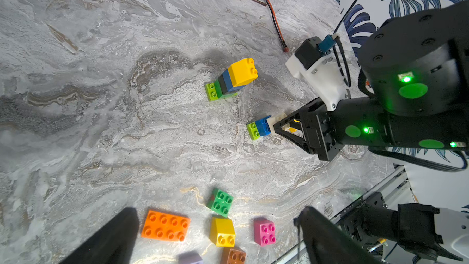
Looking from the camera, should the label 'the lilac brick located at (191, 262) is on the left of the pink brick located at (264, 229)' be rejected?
No
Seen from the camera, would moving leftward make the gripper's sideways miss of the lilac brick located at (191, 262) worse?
No
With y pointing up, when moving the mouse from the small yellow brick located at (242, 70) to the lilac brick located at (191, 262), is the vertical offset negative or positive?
Negative
